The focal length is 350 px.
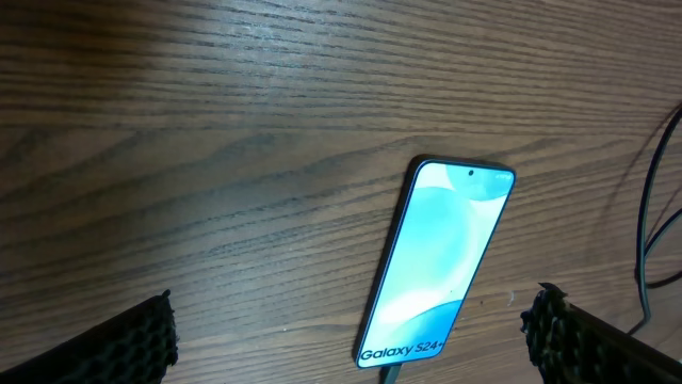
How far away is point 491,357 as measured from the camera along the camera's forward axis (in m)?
0.319

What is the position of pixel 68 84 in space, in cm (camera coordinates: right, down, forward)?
(-9.9, -3.9, 12.4)

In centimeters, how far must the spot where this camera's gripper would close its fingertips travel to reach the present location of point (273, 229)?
9.3

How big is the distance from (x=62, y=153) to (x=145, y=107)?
36mm

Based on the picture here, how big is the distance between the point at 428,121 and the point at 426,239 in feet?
0.238

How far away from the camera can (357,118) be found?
0.170 metres

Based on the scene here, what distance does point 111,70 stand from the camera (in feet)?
0.417

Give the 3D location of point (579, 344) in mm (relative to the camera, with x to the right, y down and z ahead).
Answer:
(53, 34, 76)

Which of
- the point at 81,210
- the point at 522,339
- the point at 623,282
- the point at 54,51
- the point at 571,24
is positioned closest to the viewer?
the point at 54,51

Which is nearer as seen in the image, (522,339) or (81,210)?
(81,210)

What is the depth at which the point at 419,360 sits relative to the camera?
0.262 metres

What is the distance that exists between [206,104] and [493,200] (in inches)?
6.82

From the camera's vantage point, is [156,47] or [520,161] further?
[520,161]

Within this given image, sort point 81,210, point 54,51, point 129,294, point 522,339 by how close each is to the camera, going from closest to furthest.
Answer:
point 54,51 < point 81,210 < point 129,294 < point 522,339

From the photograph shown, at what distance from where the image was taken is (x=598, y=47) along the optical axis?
0.675 ft

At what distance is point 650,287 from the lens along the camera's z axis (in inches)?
14.78

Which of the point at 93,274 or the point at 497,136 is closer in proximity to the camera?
the point at 93,274

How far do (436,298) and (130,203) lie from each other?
0.193 m

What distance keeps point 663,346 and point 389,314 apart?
493 mm

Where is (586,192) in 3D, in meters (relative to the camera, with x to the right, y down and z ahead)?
(0.187, 0.000, 0.262)

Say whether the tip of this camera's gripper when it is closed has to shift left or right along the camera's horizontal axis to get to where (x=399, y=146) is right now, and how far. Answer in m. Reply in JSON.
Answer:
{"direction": "right", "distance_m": 0.031}

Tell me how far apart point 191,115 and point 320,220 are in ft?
0.270

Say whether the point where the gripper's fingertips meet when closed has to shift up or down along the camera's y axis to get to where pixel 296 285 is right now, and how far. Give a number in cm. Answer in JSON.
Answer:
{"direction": "down", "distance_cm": 2.0}

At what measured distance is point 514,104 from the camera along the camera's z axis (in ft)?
0.660

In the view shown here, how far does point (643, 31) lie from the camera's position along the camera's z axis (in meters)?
0.213

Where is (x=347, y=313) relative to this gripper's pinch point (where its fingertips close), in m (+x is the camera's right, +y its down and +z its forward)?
(0.005, 0.045, 0.130)

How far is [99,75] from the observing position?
12.6 centimetres
